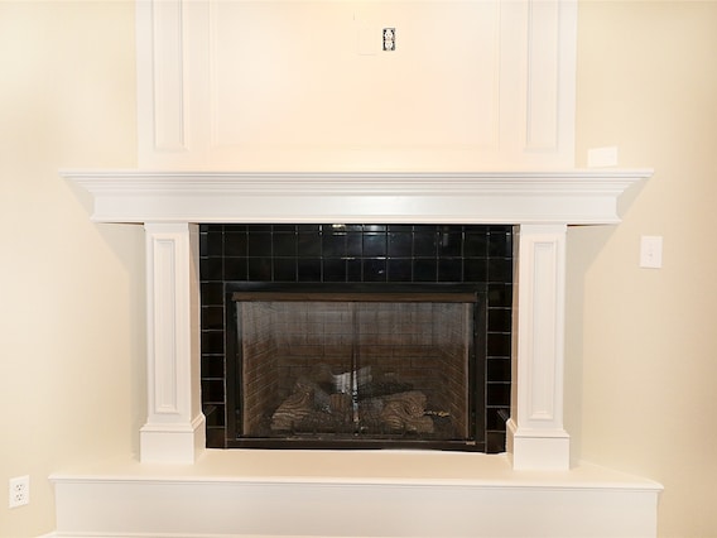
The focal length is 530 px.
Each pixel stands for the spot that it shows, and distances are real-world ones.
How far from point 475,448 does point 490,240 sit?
0.93m

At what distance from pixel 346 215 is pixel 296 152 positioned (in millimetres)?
351

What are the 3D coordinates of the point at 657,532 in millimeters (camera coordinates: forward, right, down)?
(2105, 1167, 1030)

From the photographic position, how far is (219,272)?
2.34m

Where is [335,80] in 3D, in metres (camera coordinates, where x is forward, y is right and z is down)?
(2.16, -0.10, -0.77)

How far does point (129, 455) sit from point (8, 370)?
0.60 meters

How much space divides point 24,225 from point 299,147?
44.9 inches

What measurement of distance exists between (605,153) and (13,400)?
257 cm

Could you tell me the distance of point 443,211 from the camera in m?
2.07

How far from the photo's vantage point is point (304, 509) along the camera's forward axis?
209cm

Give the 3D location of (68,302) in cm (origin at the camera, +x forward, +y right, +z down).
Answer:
(213, -119, 14)

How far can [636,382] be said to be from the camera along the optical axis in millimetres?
2172

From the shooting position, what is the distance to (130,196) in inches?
80.7

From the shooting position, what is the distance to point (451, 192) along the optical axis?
206 centimetres

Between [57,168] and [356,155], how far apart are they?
3.93ft

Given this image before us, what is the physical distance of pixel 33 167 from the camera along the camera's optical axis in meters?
2.05

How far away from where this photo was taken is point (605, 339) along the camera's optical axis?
2211 mm

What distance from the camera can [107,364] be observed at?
2188 mm
